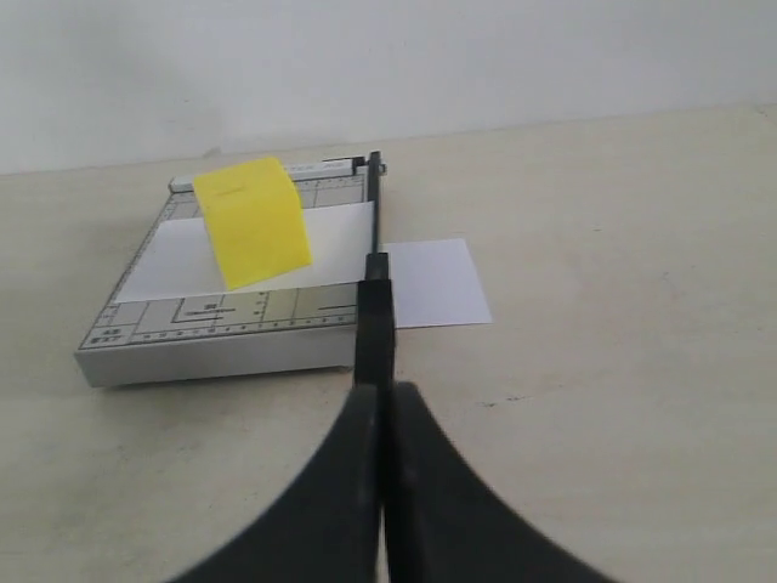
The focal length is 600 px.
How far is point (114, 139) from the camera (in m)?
0.679
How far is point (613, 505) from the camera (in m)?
0.290
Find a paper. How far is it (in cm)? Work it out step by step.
Pixel: (249, 201)
Opposite edges: (237, 166), (273, 276)
Span in pixels = √((273 − 237)² + (276 − 166)²) = 116 px
Physical span ≈ 8.0 cm
Distance = focal length × physical span / span in pixels = 600 × 8.0 / 116 = 41.4 cm
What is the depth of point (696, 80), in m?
0.630
